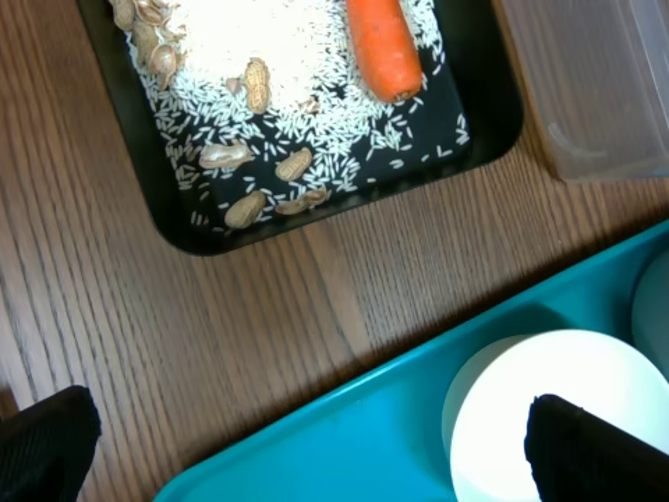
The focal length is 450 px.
Q: I need to know: is the point at <297, 187> over 50 cm from the camera? Reply YES or NO.
A: NO
Q: Estimate the camera's range to the point at <601, 306>. Reply in plain English.
A: I'd say 27.3 cm.
Q: How much distance lies between the point at <344, 276> and the point at <601, 306>, point to point? Reply in plain English.
A: That's roughly 15.4 cm.
Q: Taking 20 cm as the threshold, is the point at <353, 333> beyond it from the camera? Reply YES or NO.
A: YES
Q: Along the viewing direction, how far away is the point at <101, 154>? Reply in plain English.
A: I'd say 24.0 cm.
Q: Find the depth of the point at <457, 336>. Reply in plain English.
A: The depth is 25.2 cm.
Q: Please compute the straight-line distance between the point at <353, 333> and the point at <101, 154>. Reply in plain English.
A: About 17.1 cm apart.
